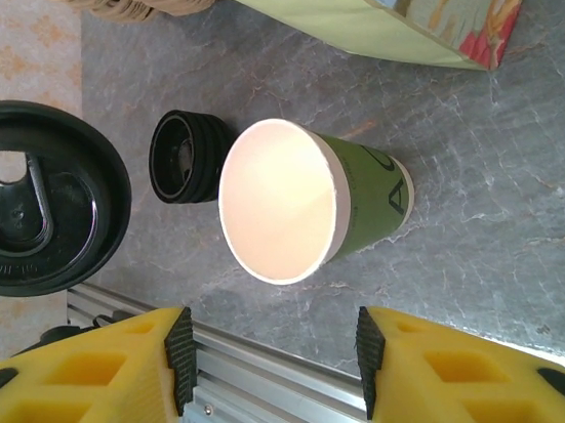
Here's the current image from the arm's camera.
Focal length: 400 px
If objects are stored in an array ordered by image column, with index 0 at the left, which gets index 0: the held lid located at x=28, y=197 or the cup located at x=371, y=203?
Answer:
the held lid
To widen the gap between the cup located at x=371, y=203 and the held lid located at x=28, y=197 by nudging only the held lid located at x=28, y=197, which side of the held lid located at x=28, y=197 do you touch, right or left, in the camera's view?
Answer:
right
